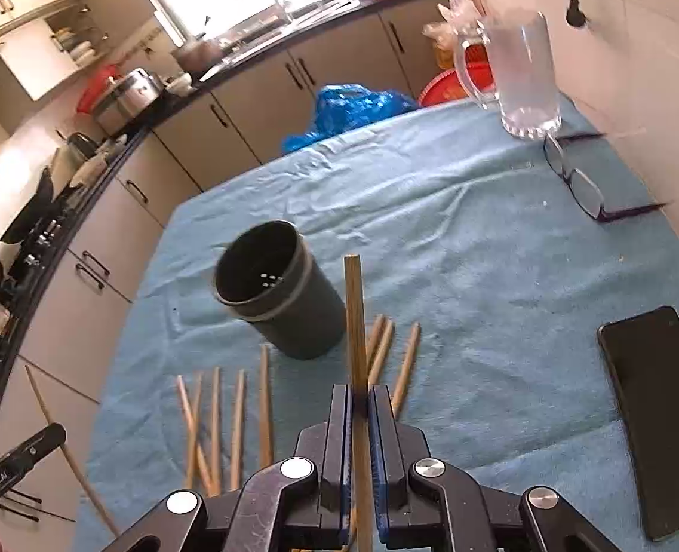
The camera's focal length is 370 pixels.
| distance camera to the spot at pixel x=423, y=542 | 6cm |
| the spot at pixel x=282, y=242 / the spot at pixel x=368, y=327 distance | 10cm |
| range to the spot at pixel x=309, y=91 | 134cm |
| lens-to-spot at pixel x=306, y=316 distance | 29cm |
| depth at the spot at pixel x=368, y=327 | 32cm |
